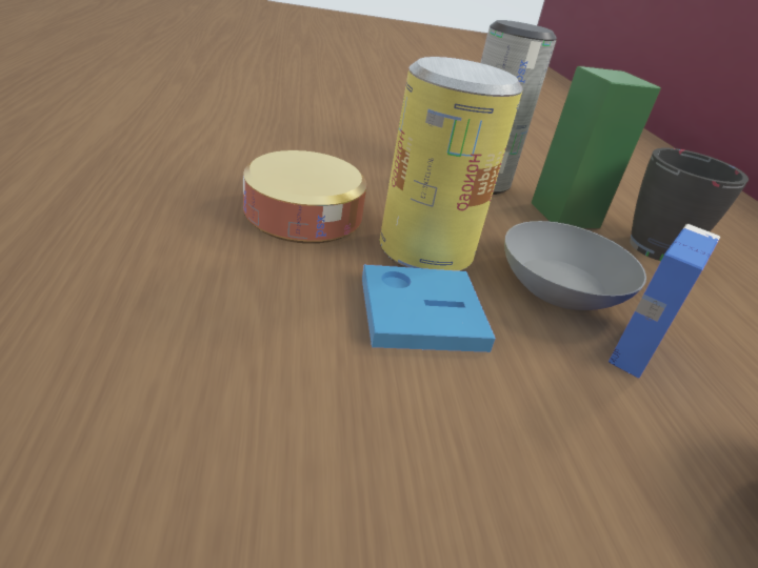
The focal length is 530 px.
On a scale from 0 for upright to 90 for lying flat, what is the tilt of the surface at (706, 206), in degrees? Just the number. 6
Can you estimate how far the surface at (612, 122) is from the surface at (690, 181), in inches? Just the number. 3
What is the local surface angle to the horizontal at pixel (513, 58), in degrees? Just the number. 90
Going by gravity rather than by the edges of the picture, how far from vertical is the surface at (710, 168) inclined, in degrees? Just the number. 3
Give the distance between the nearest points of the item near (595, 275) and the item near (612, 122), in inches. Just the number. 2
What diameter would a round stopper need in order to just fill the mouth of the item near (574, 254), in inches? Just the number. 4
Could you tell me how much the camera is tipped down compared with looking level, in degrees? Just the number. 34
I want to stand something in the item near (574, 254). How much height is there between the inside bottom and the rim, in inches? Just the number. 1
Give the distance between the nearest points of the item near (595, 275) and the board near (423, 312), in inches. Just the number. 1
